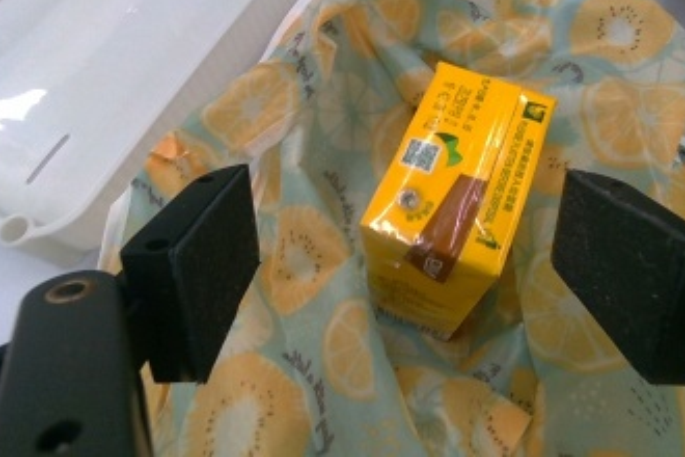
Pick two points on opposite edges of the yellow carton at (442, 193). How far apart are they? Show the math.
Actual size ≈ 3.8 cm
Endpoints: (389, 169), (514, 226)
Size in pixels = sqrt((514 - 389)^2 + (226 - 169)^2) = 137 px
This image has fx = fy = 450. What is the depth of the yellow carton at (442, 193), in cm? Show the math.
Distance from the camera = focal length * actual size / size in pixels = 450 * 3.8 / 137 = 12.5 cm
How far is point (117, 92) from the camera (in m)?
0.277
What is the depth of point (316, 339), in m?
0.158
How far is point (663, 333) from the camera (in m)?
0.078
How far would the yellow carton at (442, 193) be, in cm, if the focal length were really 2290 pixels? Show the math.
Distance from the camera = focal length * actual size / size in pixels = 2290 * 3.8 / 137 = 63.5 cm
